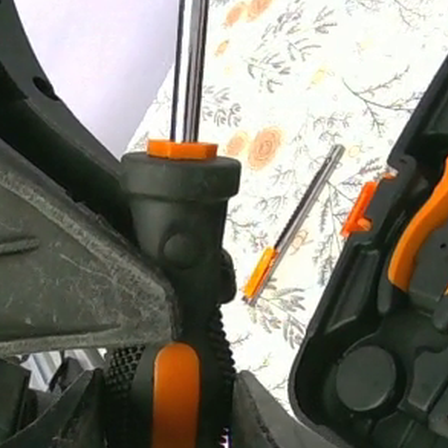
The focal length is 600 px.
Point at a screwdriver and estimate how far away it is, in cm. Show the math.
Pixel: (272, 254)
Edge pixels: (245, 301), (339, 145)
Size in pixels = sqrt((339 - 245)^2 + (301 - 145)^2) = 182 px
Real size: about 12.4 cm
Depth = focal length * real size / size in pixels = 600 * 12.4 / 182 = 40.9 cm
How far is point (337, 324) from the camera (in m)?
0.320
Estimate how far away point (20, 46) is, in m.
0.170
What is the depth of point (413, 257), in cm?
30.5
